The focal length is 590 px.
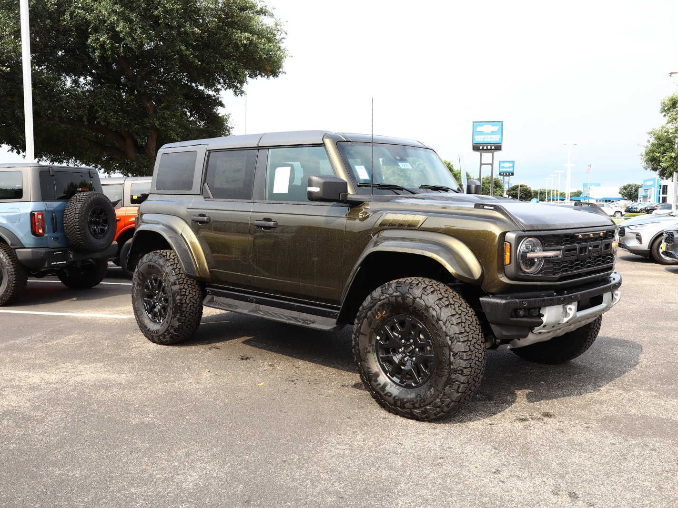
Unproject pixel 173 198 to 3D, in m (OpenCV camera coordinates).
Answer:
(-1.68, -0.56, 6.03)

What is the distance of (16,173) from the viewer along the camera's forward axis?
8305mm

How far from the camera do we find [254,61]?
69.8ft

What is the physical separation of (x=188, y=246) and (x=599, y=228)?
11.9 feet

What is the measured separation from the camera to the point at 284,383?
4.84 metres

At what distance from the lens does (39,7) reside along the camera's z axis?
57.4 ft

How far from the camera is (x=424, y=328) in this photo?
3994mm

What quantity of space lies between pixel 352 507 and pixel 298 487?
0.34 meters

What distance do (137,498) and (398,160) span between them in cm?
335

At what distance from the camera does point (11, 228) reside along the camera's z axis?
26.9 ft

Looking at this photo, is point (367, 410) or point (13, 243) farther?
point (13, 243)

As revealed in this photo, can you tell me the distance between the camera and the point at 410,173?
512 centimetres

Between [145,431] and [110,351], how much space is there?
88.9 inches

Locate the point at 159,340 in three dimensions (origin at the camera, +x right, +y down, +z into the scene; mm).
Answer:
(-1799, 868, 5925)

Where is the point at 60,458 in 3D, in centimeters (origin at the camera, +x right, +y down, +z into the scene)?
(-161, 118, 341)

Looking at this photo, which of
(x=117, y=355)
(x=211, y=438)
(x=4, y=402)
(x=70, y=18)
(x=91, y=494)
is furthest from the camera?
(x=70, y=18)

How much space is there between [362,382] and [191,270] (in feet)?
6.94

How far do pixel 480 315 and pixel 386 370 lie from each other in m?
0.80

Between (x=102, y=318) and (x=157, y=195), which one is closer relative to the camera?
(x=157, y=195)

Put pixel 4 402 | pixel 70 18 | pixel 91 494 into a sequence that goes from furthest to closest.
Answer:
pixel 70 18
pixel 4 402
pixel 91 494

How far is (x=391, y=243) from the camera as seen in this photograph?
4.19m

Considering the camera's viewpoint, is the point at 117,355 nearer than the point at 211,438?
No

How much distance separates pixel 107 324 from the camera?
23.1ft
